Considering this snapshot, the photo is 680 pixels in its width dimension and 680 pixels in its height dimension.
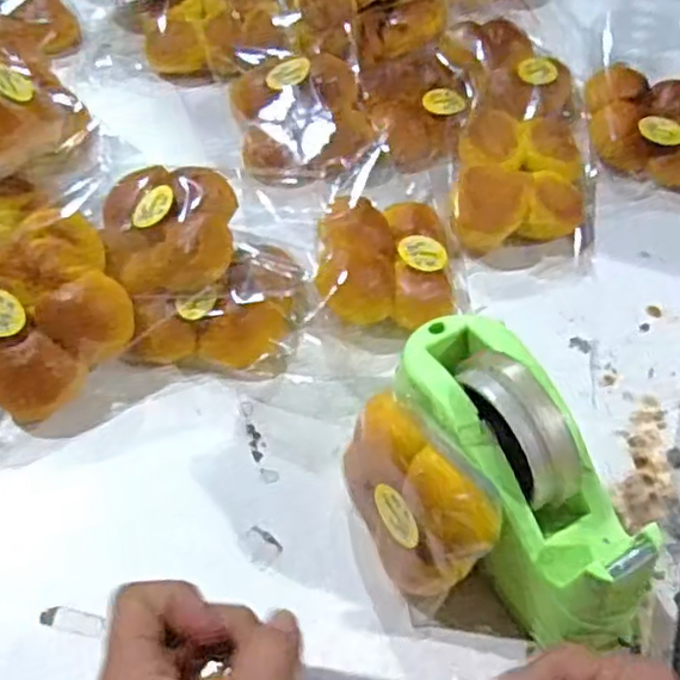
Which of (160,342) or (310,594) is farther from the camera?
(160,342)

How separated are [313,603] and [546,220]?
0.36 meters

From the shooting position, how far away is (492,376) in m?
0.44

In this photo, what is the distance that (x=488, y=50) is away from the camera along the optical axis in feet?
2.44

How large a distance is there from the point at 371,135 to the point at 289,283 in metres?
0.18

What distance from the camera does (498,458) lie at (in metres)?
0.44

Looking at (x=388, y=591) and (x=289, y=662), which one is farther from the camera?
(x=388, y=591)

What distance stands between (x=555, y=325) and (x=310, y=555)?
261 millimetres

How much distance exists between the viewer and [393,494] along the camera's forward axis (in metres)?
0.45

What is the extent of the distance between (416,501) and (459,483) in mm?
30

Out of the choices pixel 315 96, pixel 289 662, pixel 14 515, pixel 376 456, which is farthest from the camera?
pixel 315 96

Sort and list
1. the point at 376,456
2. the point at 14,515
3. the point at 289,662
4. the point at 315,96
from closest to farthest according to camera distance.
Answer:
the point at 289,662 < the point at 376,456 < the point at 14,515 < the point at 315,96

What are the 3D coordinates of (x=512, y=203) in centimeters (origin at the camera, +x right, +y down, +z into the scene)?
(14.2, -11.3, 64.7)

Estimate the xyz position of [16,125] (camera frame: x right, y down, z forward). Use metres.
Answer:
(-0.258, -0.171, 0.632)

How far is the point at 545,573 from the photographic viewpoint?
43.8cm

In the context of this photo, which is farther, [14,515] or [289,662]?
[14,515]

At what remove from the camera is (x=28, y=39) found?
77.8 cm

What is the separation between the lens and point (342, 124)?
26.61 inches

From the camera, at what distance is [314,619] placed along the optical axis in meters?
0.49

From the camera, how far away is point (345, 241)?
58.6 cm

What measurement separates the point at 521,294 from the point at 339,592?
275mm

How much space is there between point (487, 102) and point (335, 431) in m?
0.34

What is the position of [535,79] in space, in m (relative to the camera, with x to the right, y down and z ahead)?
(0.178, -0.238, 0.715)
